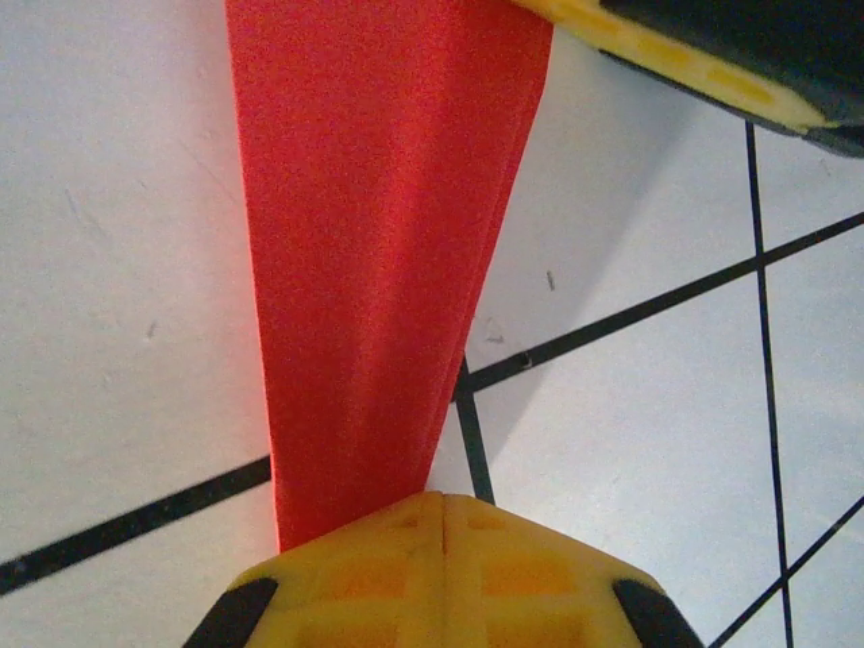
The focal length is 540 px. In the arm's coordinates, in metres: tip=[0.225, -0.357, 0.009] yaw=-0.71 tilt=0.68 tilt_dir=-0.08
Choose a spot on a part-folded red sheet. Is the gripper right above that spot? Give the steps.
Part-folded red sheet: pixel (385, 111)
Spot straight below the gripper: (432, 518)
Gap right in the image ≈ -0.011 m
Gap up in the image ≈ 0.067 m
Image right, in the arm's axes = (cos(yaw), sin(yaw)) = (cos(-0.71), sin(-0.71)) = (0.758, -0.652)
Image up, in the arm's axes = (-sin(yaw), cos(yaw)) = (0.652, 0.758)
Move = gap right * image right + gap up * image up = -0.011 * (0.758, -0.652) + 0.067 * (0.652, 0.758) = (0.035, 0.058) m
New position = tip + move = (0.225, -0.357) + (0.035, 0.058) = (0.260, -0.299) m
Length of the move = sqrt(0.035^2 + 0.058^2) = 0.068 m
Lined up (within 0.02 m)? 0.068 >= 0.02, so no
